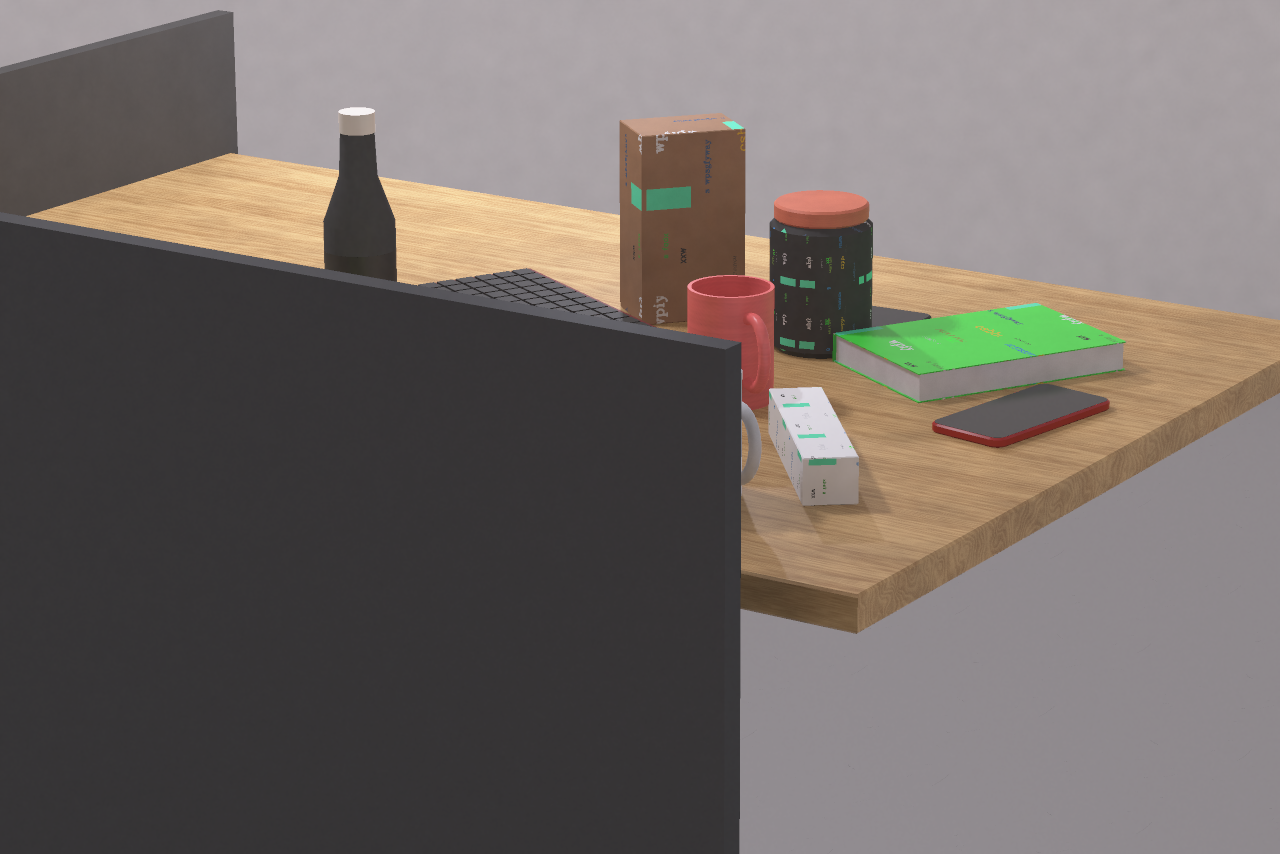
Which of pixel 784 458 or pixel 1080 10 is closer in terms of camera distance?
pixel 784 458

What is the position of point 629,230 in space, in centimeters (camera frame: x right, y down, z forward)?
(-0.9, -17.3, 357.5)

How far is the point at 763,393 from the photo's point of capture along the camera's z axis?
3.32 meters

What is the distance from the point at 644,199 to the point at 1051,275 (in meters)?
3.20

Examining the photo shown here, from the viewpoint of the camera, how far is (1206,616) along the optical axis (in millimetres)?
5403

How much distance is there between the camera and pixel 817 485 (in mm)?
3076

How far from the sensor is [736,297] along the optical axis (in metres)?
3.29

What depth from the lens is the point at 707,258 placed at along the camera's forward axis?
3565mm

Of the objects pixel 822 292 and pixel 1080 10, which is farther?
pixel 1080 10

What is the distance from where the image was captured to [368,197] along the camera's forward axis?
333.9cm

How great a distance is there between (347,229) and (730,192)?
0.39 metres

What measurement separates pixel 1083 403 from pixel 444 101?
3.33 metres

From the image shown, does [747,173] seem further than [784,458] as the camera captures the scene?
Yes

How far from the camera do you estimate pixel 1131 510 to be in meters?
5.83

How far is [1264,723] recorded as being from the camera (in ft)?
16.50

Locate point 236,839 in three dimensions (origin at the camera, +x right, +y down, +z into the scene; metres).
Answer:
(-0.300, 0.307, 3.017)

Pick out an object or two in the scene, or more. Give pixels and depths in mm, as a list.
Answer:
- box (678, 209): 3544 mm
- phone (1020, 415): 3276 mm

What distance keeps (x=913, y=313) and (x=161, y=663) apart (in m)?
0.86
